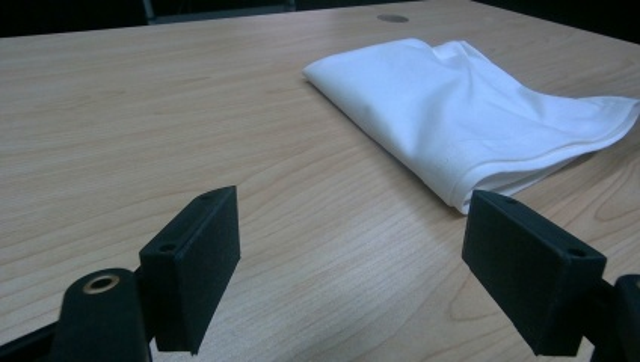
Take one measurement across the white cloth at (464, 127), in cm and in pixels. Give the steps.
Physical size ≈ 20.5 cm
Edge pixels: (304, 73), (566, 162)
Size in the image = sqrt((566 - 304)^2 + (162 - 73)^2) = 277 px
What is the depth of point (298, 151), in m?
0.218
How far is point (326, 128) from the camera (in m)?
0.242
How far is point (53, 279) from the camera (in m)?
0.138
